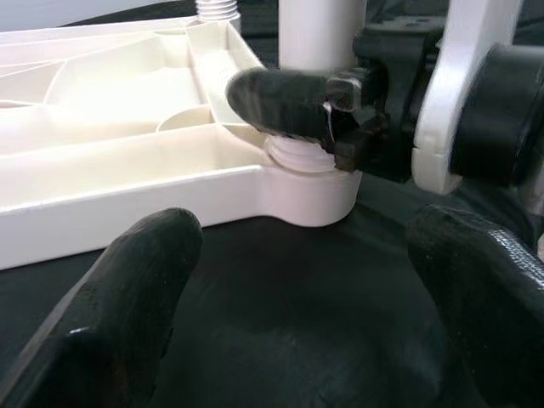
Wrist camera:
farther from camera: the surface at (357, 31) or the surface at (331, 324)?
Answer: the surface at (331, 324)
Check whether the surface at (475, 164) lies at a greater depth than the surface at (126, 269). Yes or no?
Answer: yes
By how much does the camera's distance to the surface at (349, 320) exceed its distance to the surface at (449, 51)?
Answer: 0.043 m
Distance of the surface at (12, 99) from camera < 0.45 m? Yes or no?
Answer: yes
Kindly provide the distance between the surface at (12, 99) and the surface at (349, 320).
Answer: 0.253 m
